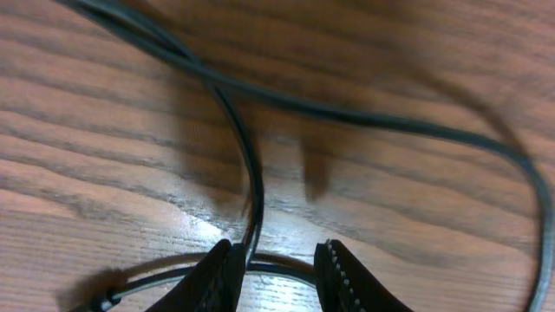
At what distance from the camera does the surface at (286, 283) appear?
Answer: 12.5 centimeters.
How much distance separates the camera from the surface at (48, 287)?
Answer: 12.1 centimeters.
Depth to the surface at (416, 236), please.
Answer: 12.1 centimeters.
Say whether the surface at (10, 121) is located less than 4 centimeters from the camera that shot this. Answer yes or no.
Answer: No.
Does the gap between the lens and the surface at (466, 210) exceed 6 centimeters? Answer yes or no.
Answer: Yes.
